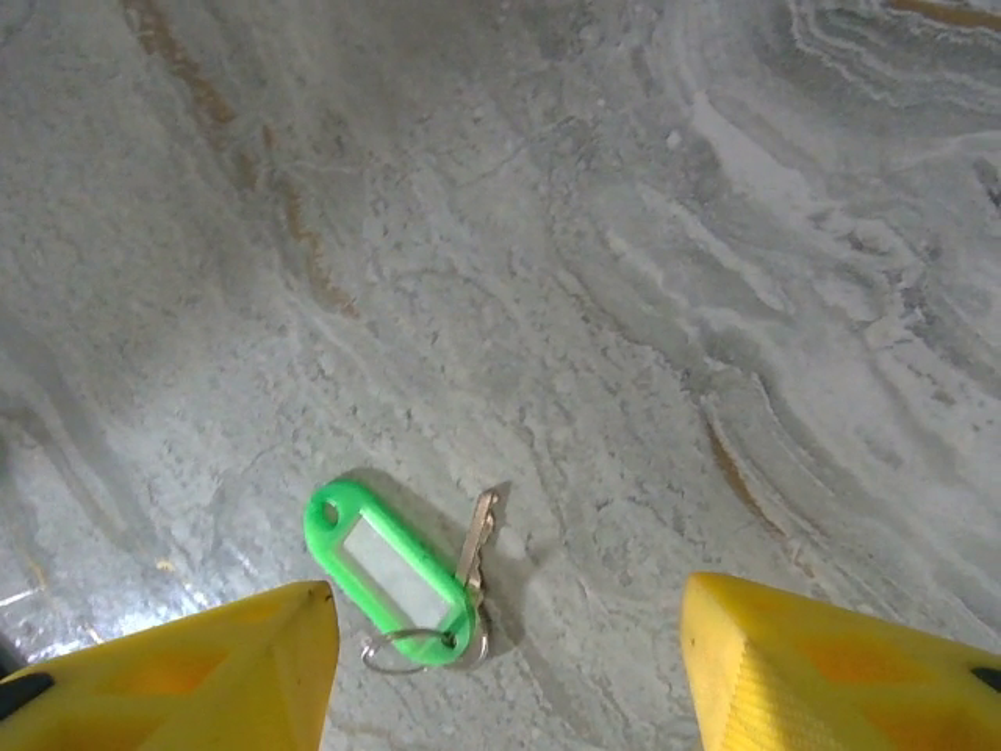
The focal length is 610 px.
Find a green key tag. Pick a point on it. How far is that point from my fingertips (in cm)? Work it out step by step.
Where the fingertips would meet: at (509, 607), depth ≈ 9.3 cm
Green key tag: at (387, 571), depth ≈ 13.8 cm
Forward = object depth - fingertip depth = 13.8 - 9.3 = 4.5 cm
Right of the fingertips ≈ -2.7 cm
Down from the fingertips ≈ 0.9 cm
Total distance = sqrt(forward^2 + right^2 + down^2) = sqrt(4.5^2 + (-2.7)^2 + 0.9^2) = 5.3 cm
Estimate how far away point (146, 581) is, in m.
0.17
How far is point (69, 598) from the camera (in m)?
0.18
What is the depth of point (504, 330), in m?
0.12
